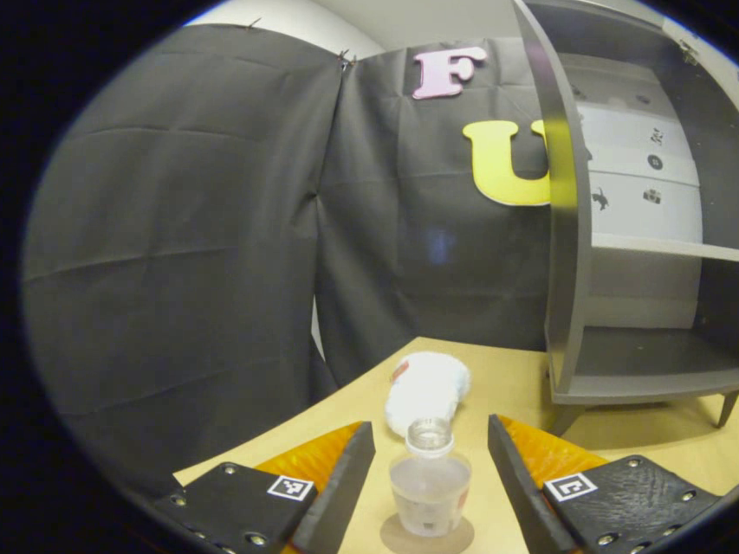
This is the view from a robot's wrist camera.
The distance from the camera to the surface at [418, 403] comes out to thirty-five centimetres.
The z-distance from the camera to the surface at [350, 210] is ninety centimetres.
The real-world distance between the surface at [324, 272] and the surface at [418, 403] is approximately sixty-eight centimetres.
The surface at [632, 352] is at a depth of twenty-eight centimetres.
